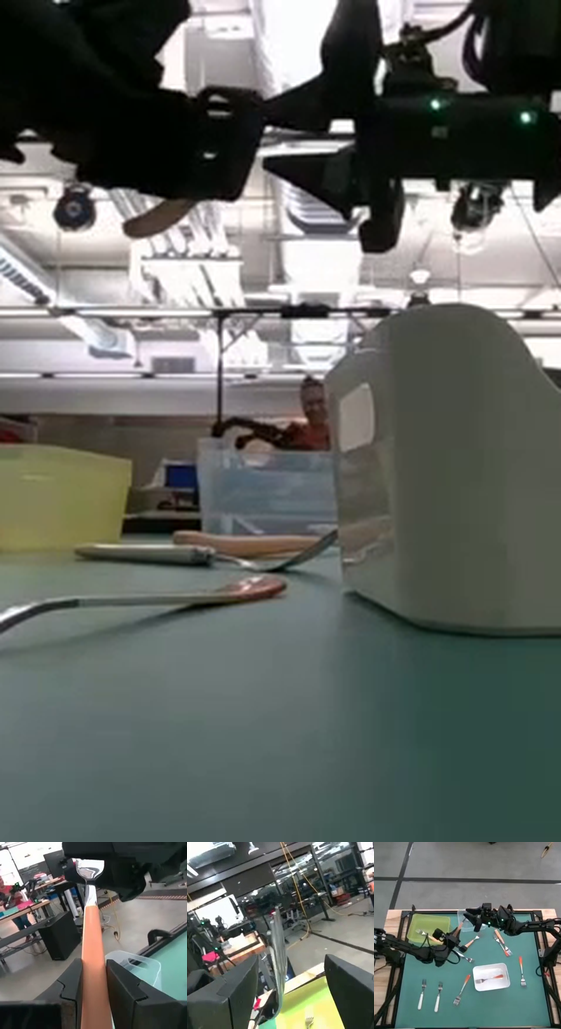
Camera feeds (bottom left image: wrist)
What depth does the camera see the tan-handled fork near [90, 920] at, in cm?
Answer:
Around 12.4 cm.
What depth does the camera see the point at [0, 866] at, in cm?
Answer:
That's 355.6 cm.
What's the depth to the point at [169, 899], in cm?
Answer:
Estimated at 325.1 cm.
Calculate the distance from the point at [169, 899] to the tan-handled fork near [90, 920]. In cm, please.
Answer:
Around 348.8 cm.
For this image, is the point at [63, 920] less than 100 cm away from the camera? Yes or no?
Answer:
No.
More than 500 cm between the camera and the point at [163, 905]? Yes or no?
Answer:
No.
